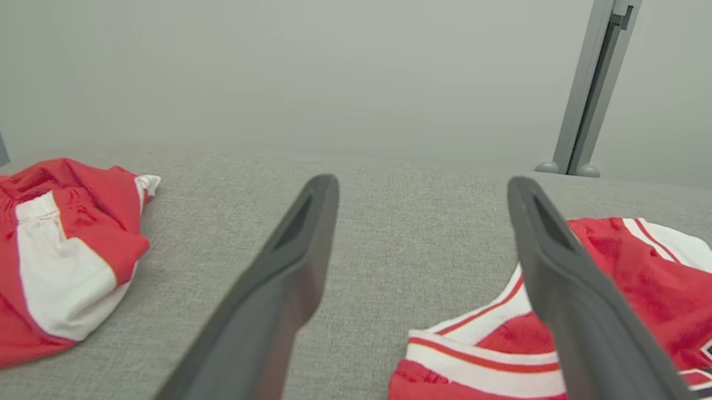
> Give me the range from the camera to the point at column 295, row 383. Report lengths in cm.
22.6 centimetres.
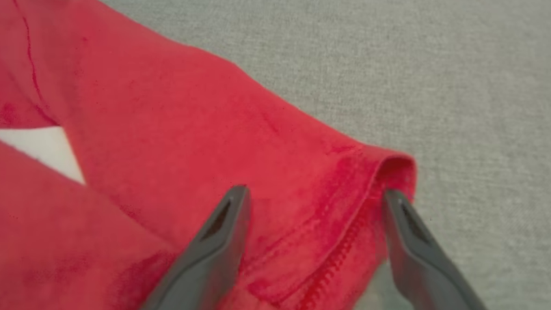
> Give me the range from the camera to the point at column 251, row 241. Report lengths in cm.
10.1 centimetres.
